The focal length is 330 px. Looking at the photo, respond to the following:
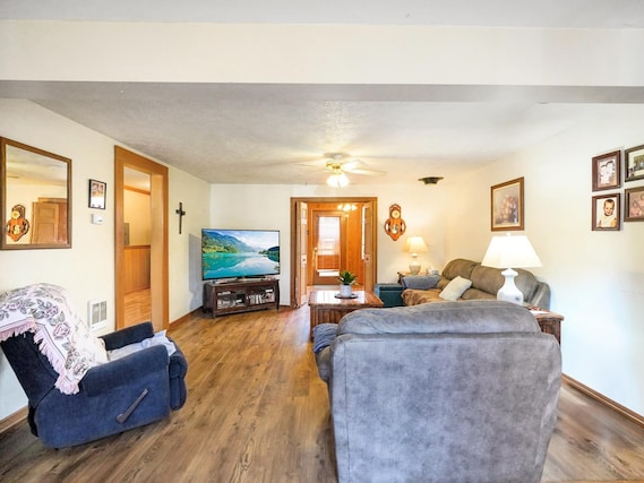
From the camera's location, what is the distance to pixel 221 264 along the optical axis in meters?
5.32

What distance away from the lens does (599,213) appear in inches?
100

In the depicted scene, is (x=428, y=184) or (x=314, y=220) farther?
(x=314, y=220)

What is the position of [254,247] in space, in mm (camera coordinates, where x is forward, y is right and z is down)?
(5594, -1136, 96)

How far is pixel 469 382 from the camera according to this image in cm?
142

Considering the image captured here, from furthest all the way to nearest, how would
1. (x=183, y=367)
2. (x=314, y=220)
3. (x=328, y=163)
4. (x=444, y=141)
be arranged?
(x=314, y=220) → (x=328, y=163) → (x=444, y=141) → (x=183, y=367)

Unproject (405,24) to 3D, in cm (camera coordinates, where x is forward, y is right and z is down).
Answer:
(153, 40, -102)

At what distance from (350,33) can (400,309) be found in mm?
1339

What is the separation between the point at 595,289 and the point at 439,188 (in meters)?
3.56

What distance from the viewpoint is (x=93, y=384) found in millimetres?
1933

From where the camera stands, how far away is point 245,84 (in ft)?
5.14

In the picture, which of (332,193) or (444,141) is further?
(332,193)

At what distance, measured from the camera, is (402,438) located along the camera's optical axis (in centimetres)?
149

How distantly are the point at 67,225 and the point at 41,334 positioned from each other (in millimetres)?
1228

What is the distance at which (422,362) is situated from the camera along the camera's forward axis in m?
1.41

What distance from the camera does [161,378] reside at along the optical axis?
7.21 ft

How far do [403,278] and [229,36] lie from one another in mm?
4366

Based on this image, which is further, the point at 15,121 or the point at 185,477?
the point at 15,121

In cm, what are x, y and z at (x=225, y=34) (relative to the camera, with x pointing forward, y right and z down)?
(156, -45, -97)

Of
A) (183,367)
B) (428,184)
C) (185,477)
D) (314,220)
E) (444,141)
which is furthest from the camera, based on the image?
(314,220)

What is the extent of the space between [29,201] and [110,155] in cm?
107

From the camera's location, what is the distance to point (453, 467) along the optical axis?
1.52m

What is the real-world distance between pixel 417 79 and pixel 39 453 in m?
2.99
